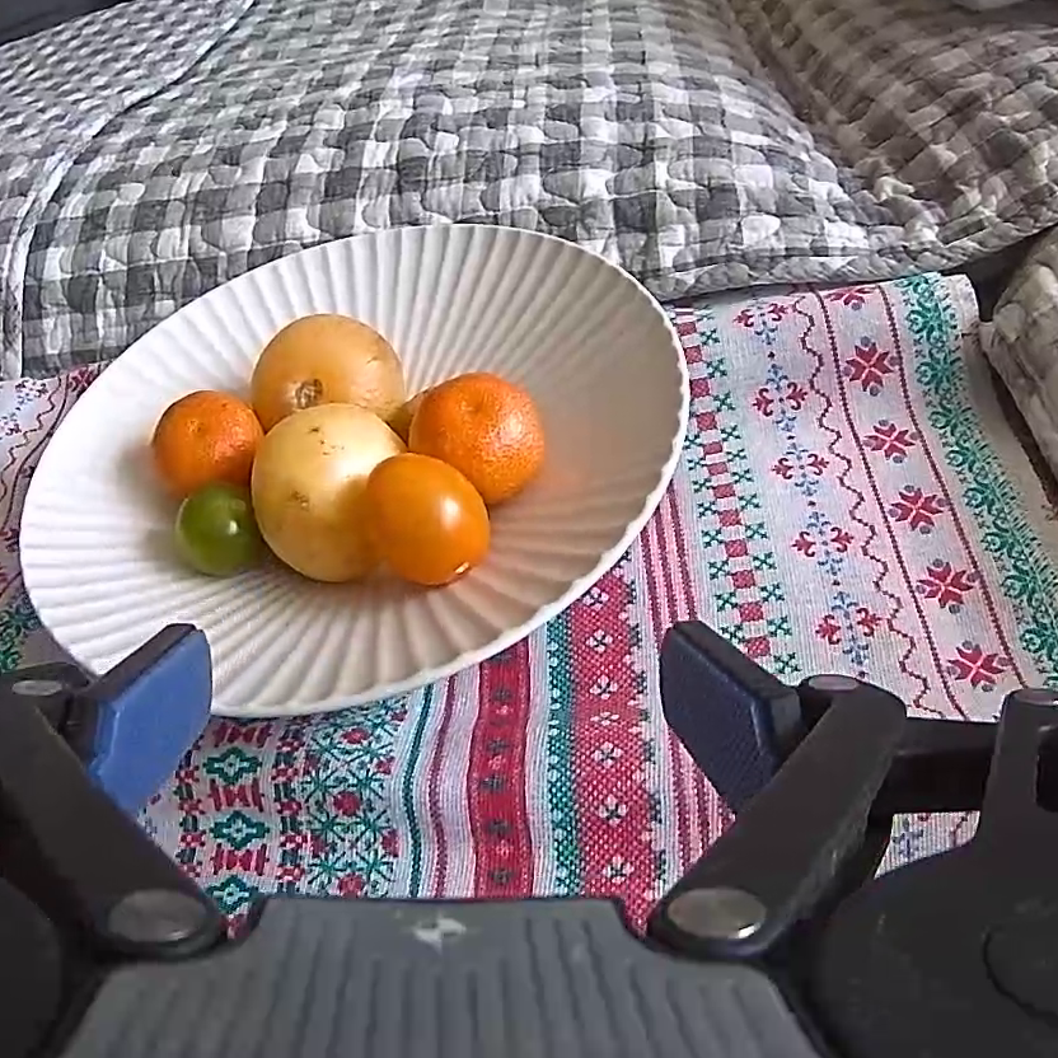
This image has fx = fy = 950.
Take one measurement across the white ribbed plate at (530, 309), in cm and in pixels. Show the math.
Physical size ≈ 20.3 cm
Edges: (33, 598), (676, 341)
Size in pixels = √((676 − 33)² + (598 − 341)²) = 692 px
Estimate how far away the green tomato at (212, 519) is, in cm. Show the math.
Physical size ≈ 2.7 cm
Edges: (203, 488), (229, 574)
Size in pixels = √((229 − 203)² + (574 − 488)²) = 90 px
Distance from the camera = focal length × physical size / size in pixels = 950 × 2.7 / 90 = 28.5 cm
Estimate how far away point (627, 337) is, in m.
0.285
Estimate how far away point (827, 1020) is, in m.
0.044
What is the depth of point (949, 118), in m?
0.320
